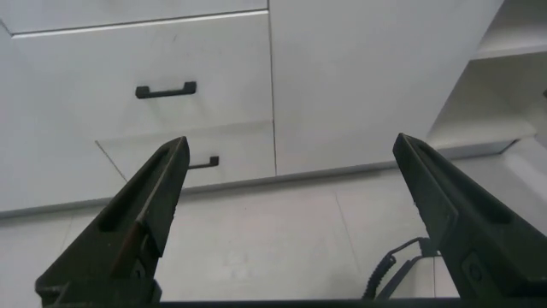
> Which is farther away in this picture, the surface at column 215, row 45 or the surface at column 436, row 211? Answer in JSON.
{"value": "surface at column 215, row 45"}
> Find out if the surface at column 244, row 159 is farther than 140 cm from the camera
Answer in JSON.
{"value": false}
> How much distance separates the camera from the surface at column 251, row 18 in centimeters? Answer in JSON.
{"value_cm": 42.5}
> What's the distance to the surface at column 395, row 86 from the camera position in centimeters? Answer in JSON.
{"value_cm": 57.0}
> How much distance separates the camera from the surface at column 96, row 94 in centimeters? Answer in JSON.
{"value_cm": 49.8}
